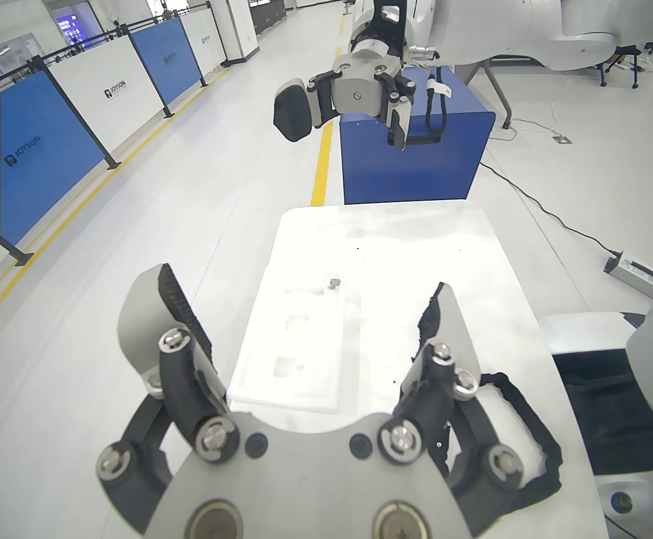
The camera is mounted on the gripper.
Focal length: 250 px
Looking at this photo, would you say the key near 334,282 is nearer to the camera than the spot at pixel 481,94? Yes
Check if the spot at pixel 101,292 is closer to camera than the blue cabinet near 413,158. No
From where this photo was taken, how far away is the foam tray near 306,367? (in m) The depth is 0.455 m.
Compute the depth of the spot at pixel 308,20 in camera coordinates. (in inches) 233.6 in, roughly.
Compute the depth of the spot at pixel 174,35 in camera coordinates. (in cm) It's 349.3 cm away.
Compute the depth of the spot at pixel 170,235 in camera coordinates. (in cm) Depth: 180.1 cm.
